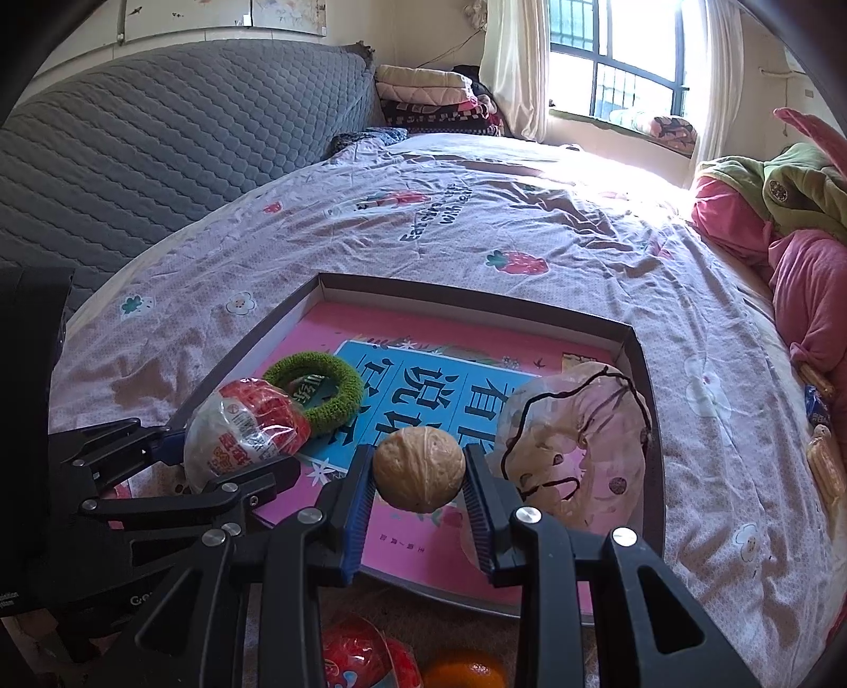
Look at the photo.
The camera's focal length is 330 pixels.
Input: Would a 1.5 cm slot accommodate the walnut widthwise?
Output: No
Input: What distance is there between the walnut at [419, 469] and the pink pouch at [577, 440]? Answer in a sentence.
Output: The distance is about 8.7 cm.
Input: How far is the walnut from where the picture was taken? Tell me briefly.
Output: 10.0 cm or so.
